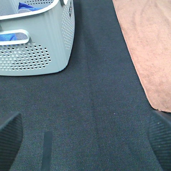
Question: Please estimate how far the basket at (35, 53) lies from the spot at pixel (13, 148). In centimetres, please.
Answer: 33.1 centimetres

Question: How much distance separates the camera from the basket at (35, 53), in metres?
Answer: 0.411 metres

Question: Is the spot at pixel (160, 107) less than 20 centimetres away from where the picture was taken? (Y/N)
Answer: N

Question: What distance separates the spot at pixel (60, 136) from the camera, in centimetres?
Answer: 37.2 centimetres

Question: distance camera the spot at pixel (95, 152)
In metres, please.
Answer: 0.345 metres

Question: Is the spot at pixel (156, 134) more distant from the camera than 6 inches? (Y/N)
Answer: N

